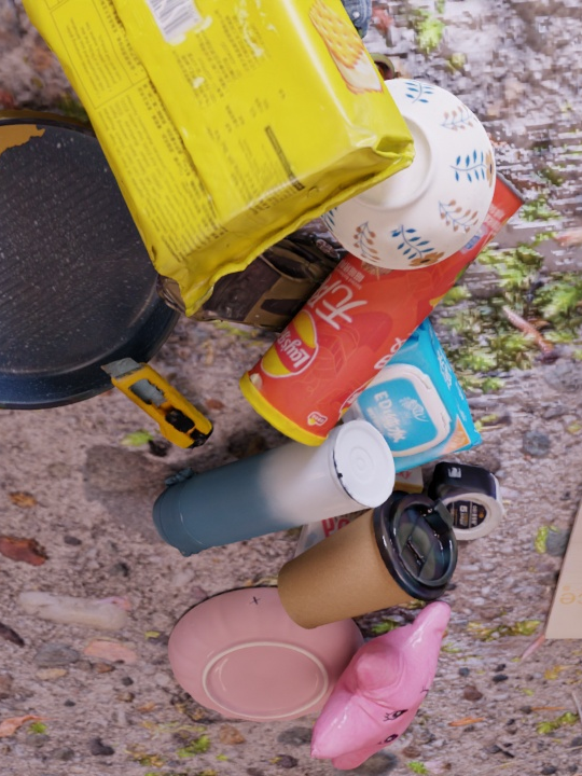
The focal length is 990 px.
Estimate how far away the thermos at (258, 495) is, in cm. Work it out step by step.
Opposite edges: (157, 532), (391, 451)
Physical span across the view ≈ 19.0 cm
Span in pixels = √((391 − 157)² + (532 − 451)²) = 248 px
Depth = focal length × physical span / span in pixels = 990 × 19.0 / 248 = 75.8 cm
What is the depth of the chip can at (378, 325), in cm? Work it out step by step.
Opposite edges: (498, 176), (281, 433)
Physical span across the view ≈ 22.2 cm
Span in pixels = √((498 − 281)² + (433 − 176)²) = 336 px
Depth = focal length × physical span / span in pixels = 990 × 22.2 / 336 = 65.4 cm
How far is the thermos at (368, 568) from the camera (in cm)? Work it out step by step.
Opposite edges: (295, 623), (448, 524)
Physical span across the view ≈ 15.0 cm
Span in pixels = √((448 − 295)² + (623 − 524)²) = 182 px
Depth = focal length × physical span / span in pixels = 990 × 15.0 / 182 = 81.6 cm
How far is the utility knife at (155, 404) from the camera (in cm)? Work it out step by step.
Opposite edges: (117, 360), (203, 444)
Physical span across the view ≈ 8.8 cm
Span in pixels = √((203 − 117)² + (444 − 360)²) = 120 px
Depth = focal length × physical span / span in pixels = 990 × 8.8 / 120 = 72.6 cm
